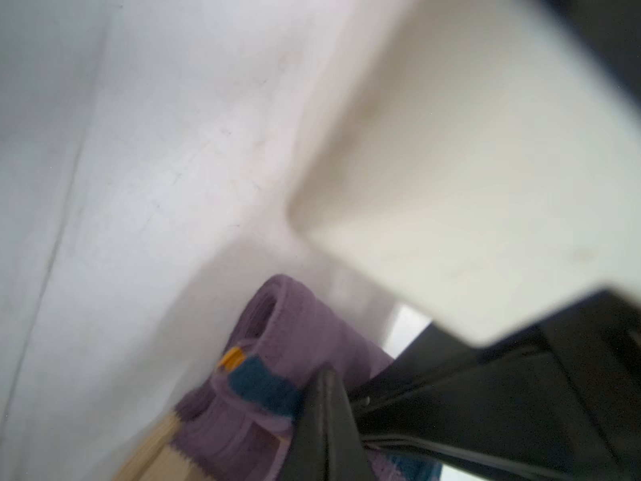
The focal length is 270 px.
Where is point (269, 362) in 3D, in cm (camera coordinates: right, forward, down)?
(-1.5, 8.2, 3.4)

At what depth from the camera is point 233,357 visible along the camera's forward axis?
89 millimetres

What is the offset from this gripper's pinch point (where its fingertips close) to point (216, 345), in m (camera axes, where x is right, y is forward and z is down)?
(-0.041, 0.009, -0.011)

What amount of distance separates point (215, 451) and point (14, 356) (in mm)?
64

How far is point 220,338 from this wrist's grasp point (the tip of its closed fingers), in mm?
43

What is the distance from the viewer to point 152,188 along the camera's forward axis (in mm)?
99

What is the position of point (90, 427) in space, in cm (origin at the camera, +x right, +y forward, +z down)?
(-7.1, 8.6, 5.4)

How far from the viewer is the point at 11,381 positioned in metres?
0.079

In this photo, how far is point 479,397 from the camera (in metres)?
0.067

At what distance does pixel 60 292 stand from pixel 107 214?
26 mm

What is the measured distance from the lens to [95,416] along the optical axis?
87 mm

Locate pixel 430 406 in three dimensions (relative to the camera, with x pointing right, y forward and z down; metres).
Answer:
(0.031, 0.076, 0.043)

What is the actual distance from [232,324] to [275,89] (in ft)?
0.332

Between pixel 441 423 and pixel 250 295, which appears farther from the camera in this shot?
pixel 250 295

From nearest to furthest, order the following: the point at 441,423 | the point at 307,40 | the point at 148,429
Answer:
1. the point at 441,423
2. the point at 148,429
3. the point at 307,40

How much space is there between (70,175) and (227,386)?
8.1 cm

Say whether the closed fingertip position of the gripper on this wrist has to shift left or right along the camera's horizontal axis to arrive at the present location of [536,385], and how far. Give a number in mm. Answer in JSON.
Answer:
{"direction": "right", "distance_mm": 47}

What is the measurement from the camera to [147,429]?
3.64 inches

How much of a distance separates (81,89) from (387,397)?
141 millimetres

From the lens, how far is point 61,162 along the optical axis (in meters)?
0.089

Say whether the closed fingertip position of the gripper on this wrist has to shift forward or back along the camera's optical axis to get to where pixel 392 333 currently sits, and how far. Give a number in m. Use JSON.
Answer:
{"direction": "forward", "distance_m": 0.050}

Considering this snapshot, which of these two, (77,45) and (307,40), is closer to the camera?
(77,45)

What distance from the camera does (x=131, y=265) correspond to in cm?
9.4

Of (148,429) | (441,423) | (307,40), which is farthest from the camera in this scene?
(307,40)

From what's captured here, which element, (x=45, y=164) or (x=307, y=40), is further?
(x=307, y=40)

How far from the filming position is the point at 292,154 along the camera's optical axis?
128mm

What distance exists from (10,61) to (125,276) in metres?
0.072
